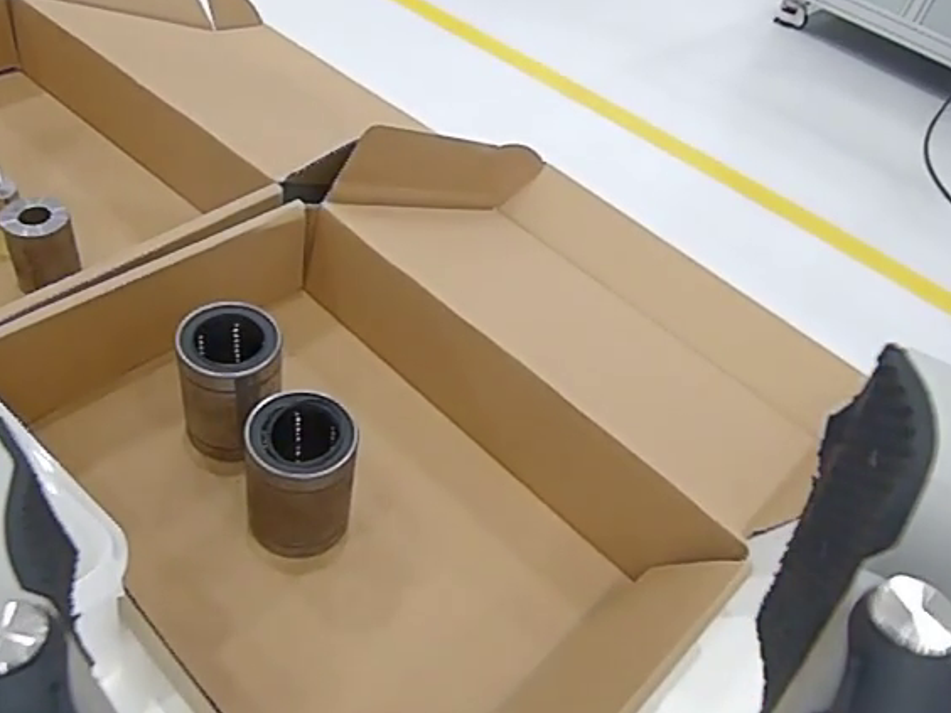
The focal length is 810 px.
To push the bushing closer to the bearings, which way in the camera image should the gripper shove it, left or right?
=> right
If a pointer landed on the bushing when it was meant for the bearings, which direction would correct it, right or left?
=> right
